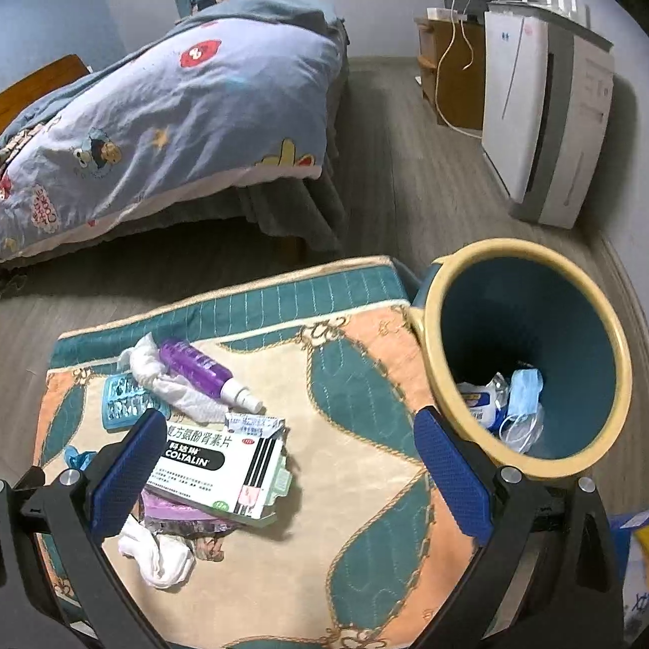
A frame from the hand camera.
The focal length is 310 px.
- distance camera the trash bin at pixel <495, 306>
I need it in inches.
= 13
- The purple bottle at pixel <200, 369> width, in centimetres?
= 3
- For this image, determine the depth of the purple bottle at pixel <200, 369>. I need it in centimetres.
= 29
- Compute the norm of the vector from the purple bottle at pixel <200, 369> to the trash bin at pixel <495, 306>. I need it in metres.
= 0.36
